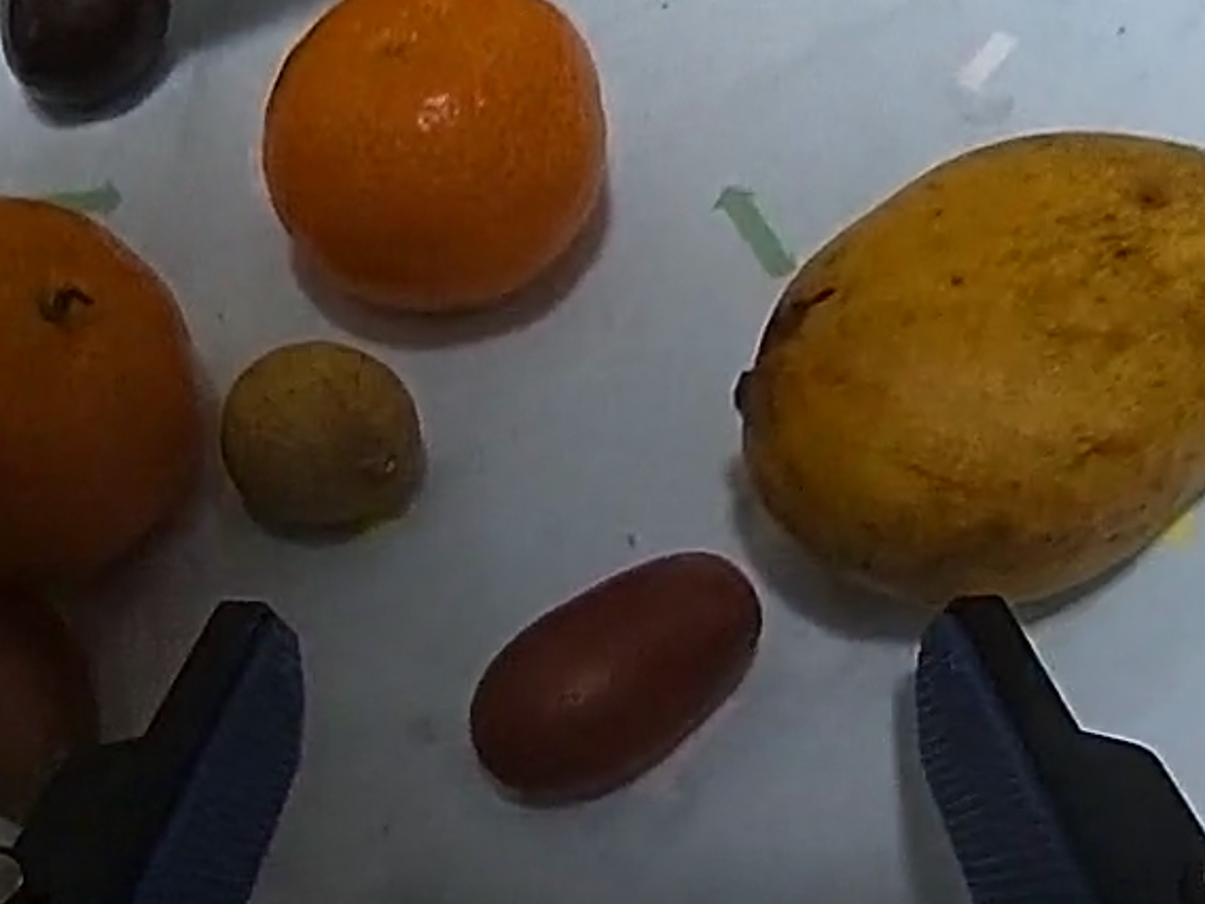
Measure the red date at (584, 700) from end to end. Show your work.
Real size ≈ 3.4 cm
Opposite edges: (482, 769), (754, 588)
Apparent size = √((754 - 482)² + (769 - 588)²) = 327 px
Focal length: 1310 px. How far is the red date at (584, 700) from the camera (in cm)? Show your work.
Depth = focal length × real size / apparent size = 1310 × 3.4 / 327 = 13.6 cm
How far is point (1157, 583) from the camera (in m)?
0.138
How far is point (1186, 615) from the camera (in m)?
0.136
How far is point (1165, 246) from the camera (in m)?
0.130
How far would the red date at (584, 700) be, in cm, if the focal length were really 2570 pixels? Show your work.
Depth = focal length × real size / apparent size = 2570 × 3.4 / 327 = 26.7 cm
